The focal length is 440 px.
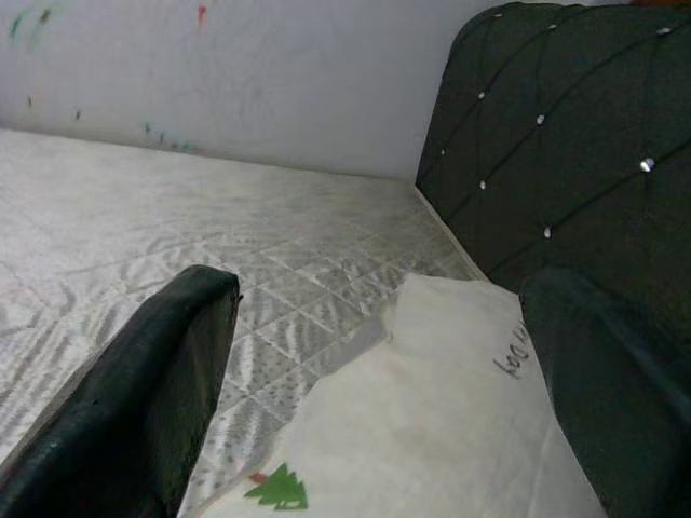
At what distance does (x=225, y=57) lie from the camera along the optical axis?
120.7cm

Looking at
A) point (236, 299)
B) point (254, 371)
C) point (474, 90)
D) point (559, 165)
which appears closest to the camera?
point (236, 299)

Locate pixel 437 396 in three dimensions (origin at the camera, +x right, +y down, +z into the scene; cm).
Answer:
(8.5, 13.5, 41.2)

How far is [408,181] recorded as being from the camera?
1.43 metres

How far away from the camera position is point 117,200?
0.96 meters

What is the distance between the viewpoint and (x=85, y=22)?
1.13m

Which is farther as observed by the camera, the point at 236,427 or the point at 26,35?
the point at 26,35

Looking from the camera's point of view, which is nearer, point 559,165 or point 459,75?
point 559,165

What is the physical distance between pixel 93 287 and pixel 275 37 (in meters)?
0.84

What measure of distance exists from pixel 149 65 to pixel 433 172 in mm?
841

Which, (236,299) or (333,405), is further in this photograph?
(333,405)

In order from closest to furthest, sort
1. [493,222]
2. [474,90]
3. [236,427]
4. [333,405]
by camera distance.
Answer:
[333,405]
[236,427]
[493,222]
[474,90]

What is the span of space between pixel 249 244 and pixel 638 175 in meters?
0.68

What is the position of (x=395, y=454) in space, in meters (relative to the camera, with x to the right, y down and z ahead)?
(0.039, 0.163, 0.354)

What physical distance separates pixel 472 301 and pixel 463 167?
0.60 m

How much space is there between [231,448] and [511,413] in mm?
309

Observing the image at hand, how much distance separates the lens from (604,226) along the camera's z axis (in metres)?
0.67

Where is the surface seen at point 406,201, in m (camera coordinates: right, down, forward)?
(0.172, -0.150, 1.274)

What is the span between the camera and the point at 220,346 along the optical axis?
0.09m

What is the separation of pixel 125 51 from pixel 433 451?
1.26 m

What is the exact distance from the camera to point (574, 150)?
2.429 feet

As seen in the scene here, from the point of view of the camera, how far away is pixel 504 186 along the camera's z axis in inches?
36.66

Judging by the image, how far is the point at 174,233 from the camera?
0.89 m
